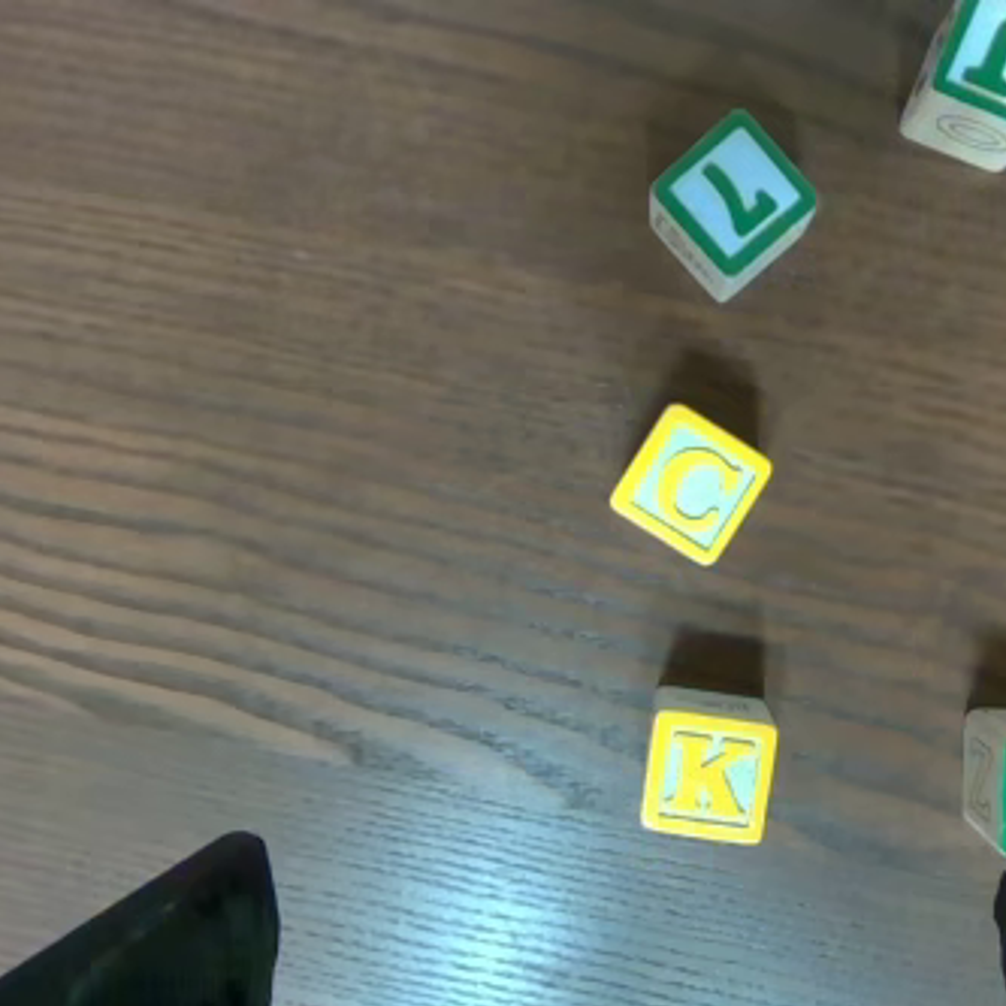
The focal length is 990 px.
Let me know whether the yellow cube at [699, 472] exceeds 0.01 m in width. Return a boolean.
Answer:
true
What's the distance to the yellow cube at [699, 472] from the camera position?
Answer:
0.236 m
